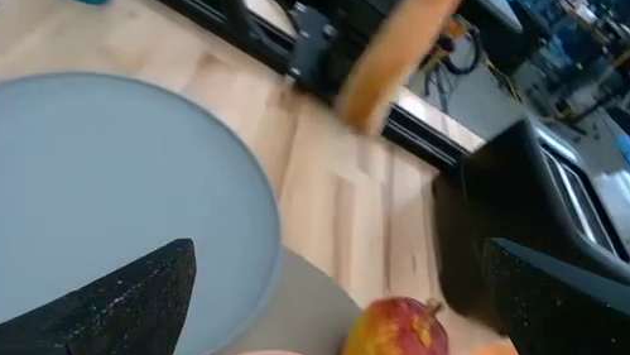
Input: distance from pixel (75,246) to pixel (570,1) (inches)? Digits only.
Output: 214.9
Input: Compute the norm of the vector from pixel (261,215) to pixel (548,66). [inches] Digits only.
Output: 204.4
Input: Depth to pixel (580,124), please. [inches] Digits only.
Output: 176.5
